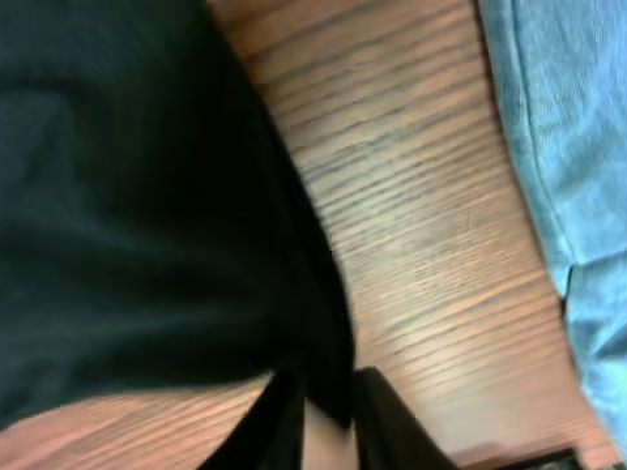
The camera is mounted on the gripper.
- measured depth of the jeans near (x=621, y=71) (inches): 4.7
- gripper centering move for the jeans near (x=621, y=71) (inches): right: 3.3 and up: 2.5
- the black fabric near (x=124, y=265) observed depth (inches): 6.4
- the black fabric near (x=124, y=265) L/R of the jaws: left
